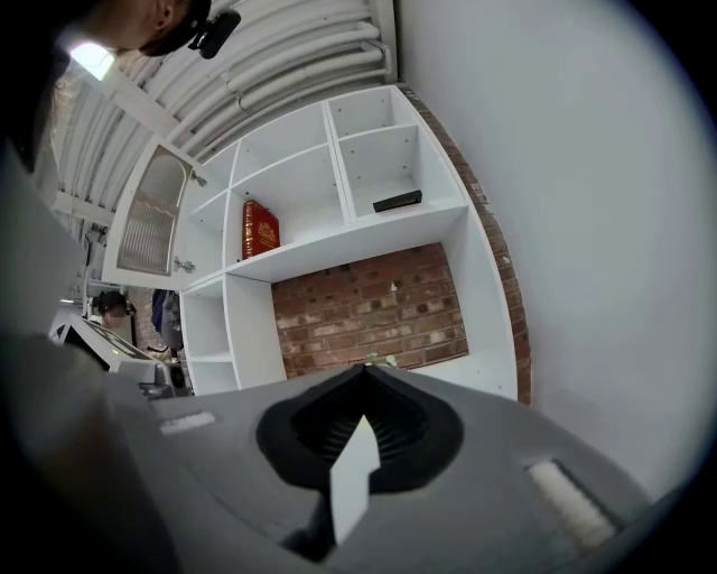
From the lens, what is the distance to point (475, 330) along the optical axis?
464 millimetres

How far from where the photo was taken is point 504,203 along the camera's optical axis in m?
0.549

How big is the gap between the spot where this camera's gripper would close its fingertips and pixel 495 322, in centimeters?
42.0

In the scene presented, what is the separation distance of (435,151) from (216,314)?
1.024 metres

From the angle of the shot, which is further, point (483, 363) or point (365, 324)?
point (365, 324)

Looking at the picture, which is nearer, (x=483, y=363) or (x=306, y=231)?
(x=483, y=363)

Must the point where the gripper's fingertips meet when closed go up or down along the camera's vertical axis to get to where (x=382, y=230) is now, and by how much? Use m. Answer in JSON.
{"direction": "up", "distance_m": 0.192}

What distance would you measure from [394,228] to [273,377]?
0.646 meters

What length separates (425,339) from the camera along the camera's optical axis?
623mm

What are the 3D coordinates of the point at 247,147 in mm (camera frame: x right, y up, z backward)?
(-541, 650, -583)

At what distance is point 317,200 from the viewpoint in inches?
27.42

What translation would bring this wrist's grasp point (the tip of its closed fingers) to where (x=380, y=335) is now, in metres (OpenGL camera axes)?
(0.083, -0.150, -0.545)

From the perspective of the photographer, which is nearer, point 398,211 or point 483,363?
point 398,211

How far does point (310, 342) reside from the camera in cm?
69.3

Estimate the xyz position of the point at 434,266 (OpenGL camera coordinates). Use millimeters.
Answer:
(293, 73, -650)

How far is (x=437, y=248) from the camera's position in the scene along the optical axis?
2.149 feet

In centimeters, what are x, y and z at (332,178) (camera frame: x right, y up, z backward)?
(-11.3, 41.3, -59.7)

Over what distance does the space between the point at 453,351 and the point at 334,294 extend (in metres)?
0.535

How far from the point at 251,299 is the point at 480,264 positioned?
2.347 ft

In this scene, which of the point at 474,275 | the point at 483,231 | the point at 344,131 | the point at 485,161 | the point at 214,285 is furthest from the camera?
the point at 344,131

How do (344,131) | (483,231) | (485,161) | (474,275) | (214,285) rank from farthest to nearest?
(344,131), (485,161), (214,285), (474,275), (483,231)

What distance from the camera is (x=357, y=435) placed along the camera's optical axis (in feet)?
1.189

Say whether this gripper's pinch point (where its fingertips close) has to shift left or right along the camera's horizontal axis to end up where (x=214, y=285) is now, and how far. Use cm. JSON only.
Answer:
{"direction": "left", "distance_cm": 49.1}

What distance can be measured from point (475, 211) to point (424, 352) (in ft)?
1.709

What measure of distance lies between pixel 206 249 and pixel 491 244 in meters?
1.271

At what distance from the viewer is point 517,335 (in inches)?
21.87

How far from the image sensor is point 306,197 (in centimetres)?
66.7
